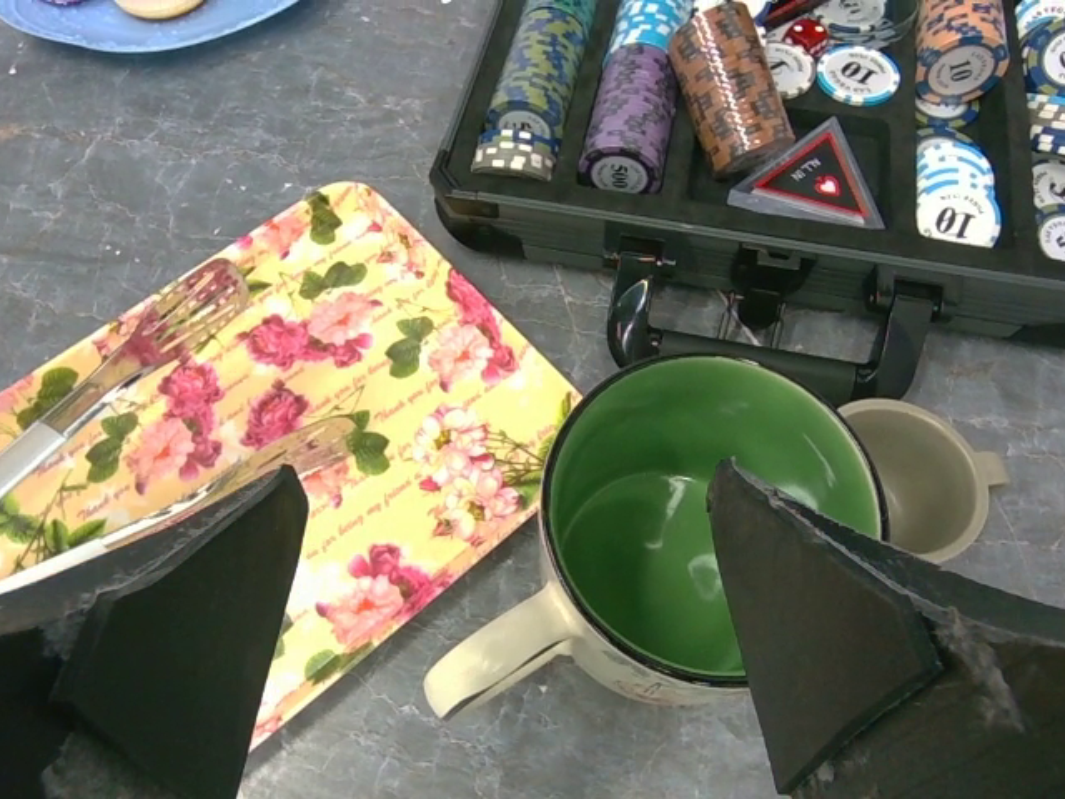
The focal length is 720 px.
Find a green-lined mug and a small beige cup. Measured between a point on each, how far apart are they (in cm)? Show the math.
Green-lined mug: pixel (626, 611), depth: about 30.1 cm
Small beige cup: pixel (939, 478), depth: about 28.4 cm
Gap across the image: about 13.5 cm
Depth gap = 30.1 - 28.4 = 1.7 cm
Total distance = sqrt(gap across the image^2 + depth gap^2) = sqrt(13.5^2 + 1.7^2) = 13.6 cm
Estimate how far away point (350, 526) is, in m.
0.32
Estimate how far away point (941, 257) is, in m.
0.31
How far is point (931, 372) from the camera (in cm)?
34.5
